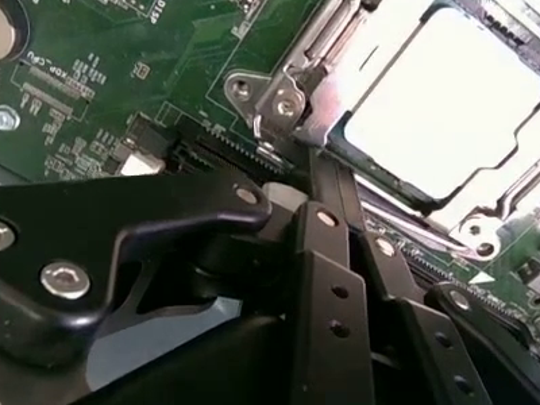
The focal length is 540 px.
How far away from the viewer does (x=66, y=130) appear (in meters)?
0.159

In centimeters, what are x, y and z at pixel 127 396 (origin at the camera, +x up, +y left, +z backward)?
(-2.4, 1.7, -6.5)

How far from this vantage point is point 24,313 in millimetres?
66

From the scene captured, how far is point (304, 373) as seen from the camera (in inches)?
2.73

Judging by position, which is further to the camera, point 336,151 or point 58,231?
point 336,151

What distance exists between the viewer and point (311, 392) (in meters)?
0.067

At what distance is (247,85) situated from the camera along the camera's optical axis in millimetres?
150

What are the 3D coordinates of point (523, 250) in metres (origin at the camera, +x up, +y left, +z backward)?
(-0.016, -0.083, -0.173)

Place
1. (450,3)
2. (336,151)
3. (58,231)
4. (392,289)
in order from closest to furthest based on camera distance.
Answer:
1. (58,231)
2. (392,289)
3. (450,3)
4. (336,151)

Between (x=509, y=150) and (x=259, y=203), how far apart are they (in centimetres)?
8.0

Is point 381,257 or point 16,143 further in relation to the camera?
point 16,143

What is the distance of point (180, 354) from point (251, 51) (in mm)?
94

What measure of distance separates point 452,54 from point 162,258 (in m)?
0.088

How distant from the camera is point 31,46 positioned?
147mm

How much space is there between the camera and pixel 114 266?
0.078 metres

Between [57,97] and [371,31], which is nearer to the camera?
[371,31]

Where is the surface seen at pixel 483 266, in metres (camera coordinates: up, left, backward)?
(-0.021, -0.072, -0.177)

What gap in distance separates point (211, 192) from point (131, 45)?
6.1cm

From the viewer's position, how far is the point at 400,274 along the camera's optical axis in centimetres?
11.5

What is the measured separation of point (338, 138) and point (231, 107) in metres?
0.031

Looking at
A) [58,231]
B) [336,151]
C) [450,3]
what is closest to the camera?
[58,231]

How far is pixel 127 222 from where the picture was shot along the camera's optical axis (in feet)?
0.290

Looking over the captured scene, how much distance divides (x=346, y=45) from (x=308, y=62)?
0.011m
